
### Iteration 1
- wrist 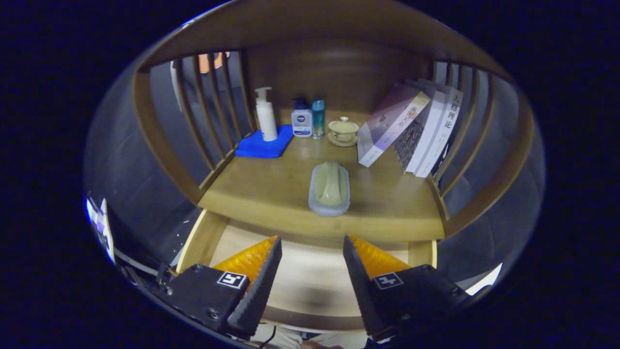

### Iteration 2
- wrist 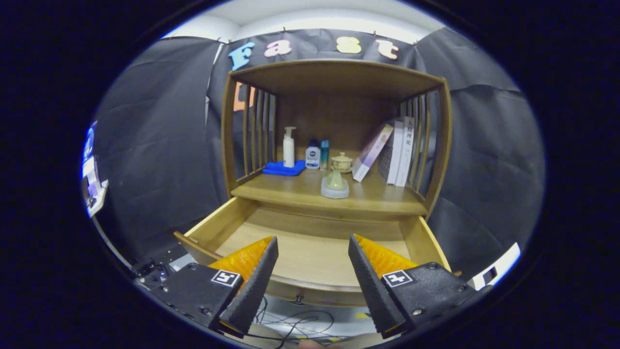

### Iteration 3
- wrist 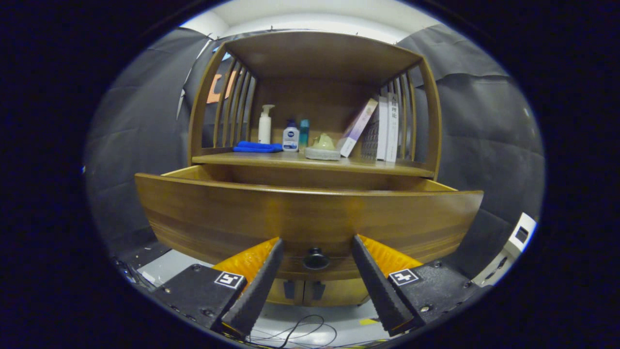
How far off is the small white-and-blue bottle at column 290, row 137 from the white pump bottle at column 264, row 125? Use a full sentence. The actual distance between the white pump bottle at column 264, row 125 and the small white-and-blue bottle at column 290, row 137 is close to 11 cm.
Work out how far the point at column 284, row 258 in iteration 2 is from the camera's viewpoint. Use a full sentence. From the look of it, the point at column 284, row 258 in iteration 2 is 31 cm from the camera.
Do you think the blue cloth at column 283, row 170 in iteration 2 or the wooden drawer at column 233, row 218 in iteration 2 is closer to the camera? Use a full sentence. Looking at the blue cloth at column 283, row 170 in iteration 2 and the wooden drawer at column 233, row 218 in iteration 2, what sits nearer the lens is the wooden drawer.
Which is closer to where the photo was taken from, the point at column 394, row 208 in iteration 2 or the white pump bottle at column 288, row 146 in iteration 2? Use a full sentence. Of the point at column 394, row 208 in iteration 2 and the white pump bottle at column 288, row 146 in iteration 2, the lower depth value goes to the point at column 394, row 208 in iteration 2.
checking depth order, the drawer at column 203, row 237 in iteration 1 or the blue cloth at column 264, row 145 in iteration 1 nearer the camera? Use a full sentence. Between the drawer at column 203, row 237 in iteration 1 and the blue cloth at column 264, row 145 in iteration 1, the one more in the foreground is the drawer.
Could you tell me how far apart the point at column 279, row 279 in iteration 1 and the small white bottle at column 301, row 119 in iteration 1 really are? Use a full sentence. The straight-line distance between the point at column 279, row 279 in iteration 1 and the small white bottle at column 301, row 119 in iteration 1 is 47 cm.
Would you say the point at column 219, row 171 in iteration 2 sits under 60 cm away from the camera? Nope
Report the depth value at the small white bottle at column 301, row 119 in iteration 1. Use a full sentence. The distance from the camera to the small white bottle at column 301, row 119 in iteration 1 comes out to 41 cm.
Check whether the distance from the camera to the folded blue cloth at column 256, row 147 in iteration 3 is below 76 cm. Yep
